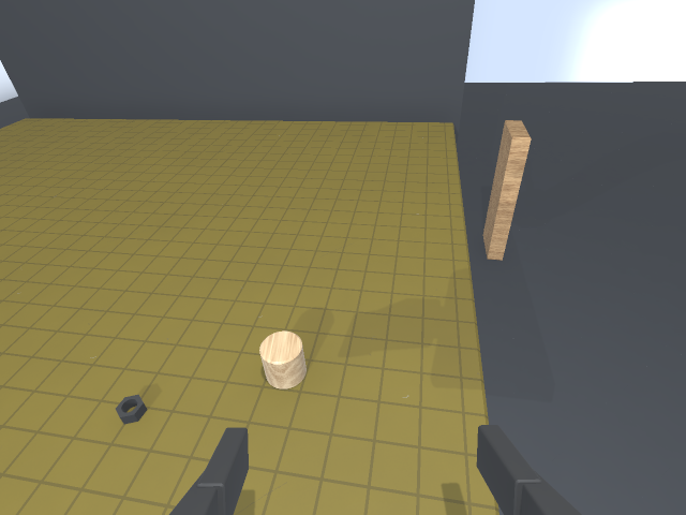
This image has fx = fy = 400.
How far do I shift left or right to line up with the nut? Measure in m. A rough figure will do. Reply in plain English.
About 0.13 metres left, I think.
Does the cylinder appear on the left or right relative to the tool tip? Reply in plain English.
I'm going with left.
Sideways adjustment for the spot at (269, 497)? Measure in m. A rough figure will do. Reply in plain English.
For the spot at (269, 497): 0.04 metres left.
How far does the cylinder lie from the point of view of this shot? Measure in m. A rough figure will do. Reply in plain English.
It's about 0.22 metres away.
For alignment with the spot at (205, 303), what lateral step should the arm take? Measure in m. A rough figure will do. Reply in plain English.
Probably 0.11 metres left.
